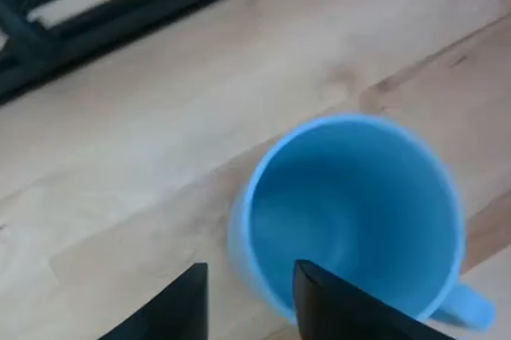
Tell me the horizontal and vertical moves to align the end effector with the handle at (x=466, y=310).
A: right 94 mm / down 37 mm
B: right 94 mm / up 37 mm
C: left 94 mm / up 37 mm
D: left 94 mm / down 37 mm
=> A: right 94 mm / down 37 mm
From the tips of the fingers, how far is it to the mug at (x=346, y=205)?
A: 226 mm
B: 134 mm
=> B: 134 mm
Would the hand remain short of the handle at (x=466, y=310) following a 80 mm forward move along its axis?
A: Yes
B: No
=> B: No
